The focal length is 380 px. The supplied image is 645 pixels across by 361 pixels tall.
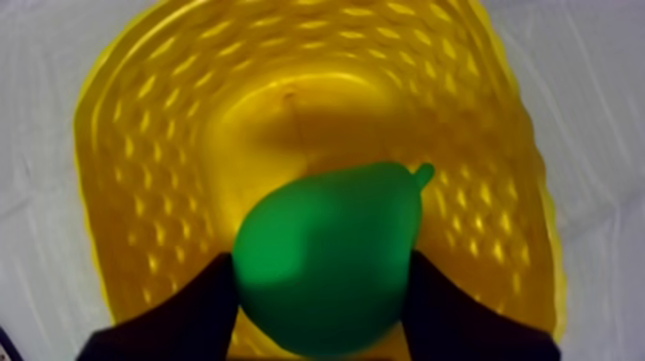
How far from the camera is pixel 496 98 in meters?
0.140

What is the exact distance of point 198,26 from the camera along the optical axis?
0.504 feet

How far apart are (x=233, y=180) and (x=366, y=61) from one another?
0.108 meters

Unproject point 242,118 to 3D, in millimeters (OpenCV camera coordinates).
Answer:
(-57, -40, 226)

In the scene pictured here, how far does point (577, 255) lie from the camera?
8.68 inches

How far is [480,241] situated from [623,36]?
24.4cm

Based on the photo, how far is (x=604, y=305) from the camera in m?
0.217

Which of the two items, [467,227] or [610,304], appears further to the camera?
[610,304]

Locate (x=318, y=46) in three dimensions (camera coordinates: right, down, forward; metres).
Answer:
(-0.009, -0.078, 0.205)

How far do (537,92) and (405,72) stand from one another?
107mm

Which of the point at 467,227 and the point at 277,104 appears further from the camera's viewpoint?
the point at 277,104

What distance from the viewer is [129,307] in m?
0.133

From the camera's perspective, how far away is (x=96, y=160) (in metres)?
0.136

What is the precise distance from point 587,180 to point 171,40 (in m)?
0.276

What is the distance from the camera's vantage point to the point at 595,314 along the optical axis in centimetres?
21.6

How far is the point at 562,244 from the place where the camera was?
0.727ft

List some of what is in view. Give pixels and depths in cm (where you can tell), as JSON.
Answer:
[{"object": "basket", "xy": [144, 144], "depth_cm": 17.0}, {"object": "pear", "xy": [326, 260]}]
